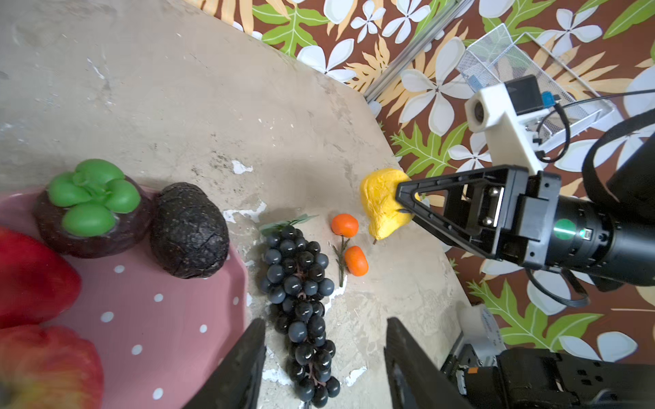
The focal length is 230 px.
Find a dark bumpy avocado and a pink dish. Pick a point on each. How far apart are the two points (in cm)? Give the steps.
Dark bumpy avocado: at (189, 237), depth ≈ 17.5 cm
Pink dish: at (162, 326), depth ≈ 18.4 cm
Difference in the image plane ≈ 7.3 cm
Depth difference = 18.4 − 17.5 = 0.9 cm
Total distance = √(difference in the image plane² + depth difference²) = √(7.3² + 0.9²) = 7.4 cm
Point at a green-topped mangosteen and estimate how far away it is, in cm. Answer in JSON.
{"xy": [92, 208], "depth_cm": 14.2}
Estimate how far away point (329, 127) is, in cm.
53.6
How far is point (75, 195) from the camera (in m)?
0.139
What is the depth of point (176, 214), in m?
0.177
